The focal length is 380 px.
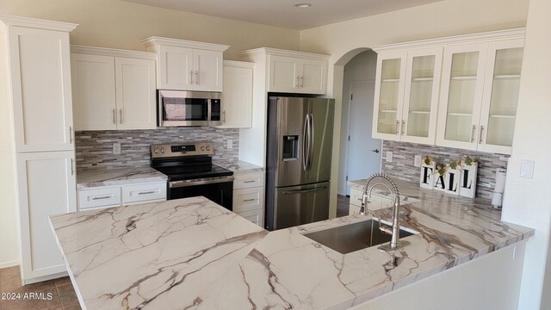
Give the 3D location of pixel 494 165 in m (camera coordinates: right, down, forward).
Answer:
(1.86, 0.09, 3.25)

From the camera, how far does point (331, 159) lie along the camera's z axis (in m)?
4.82

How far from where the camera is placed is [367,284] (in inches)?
60.9

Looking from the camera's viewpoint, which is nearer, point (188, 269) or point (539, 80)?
point (188, 269)

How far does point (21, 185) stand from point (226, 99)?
6.96 feet

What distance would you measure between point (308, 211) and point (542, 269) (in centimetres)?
254

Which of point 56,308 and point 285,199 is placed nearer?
point 56,308

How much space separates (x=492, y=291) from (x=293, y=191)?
2.43 meters

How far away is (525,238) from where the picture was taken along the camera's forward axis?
2.35 metres

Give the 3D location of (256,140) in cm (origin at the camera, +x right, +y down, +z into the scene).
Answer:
(-22, -17, 447)

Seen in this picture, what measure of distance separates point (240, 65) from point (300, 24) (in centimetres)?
104

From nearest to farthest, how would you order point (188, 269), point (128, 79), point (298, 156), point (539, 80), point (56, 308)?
1. point (188, 269)
2. point (539, 80)
3. point (56, 308)
4. point (128, 79)
5. point (298, 156)

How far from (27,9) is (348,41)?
10.7 ft

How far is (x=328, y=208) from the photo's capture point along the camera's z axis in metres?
4.78

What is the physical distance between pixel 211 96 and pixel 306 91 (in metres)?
1.18

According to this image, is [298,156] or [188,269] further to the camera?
[298,156]

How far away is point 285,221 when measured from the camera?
4.44 metres

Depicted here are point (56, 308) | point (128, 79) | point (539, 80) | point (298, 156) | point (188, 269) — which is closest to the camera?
point (188, 269)

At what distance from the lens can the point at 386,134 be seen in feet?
12.2

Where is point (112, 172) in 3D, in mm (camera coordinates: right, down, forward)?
(-1623, 176, 3811)

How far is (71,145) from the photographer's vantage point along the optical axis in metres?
3.27

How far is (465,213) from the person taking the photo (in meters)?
2.73

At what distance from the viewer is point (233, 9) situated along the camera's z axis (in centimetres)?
404
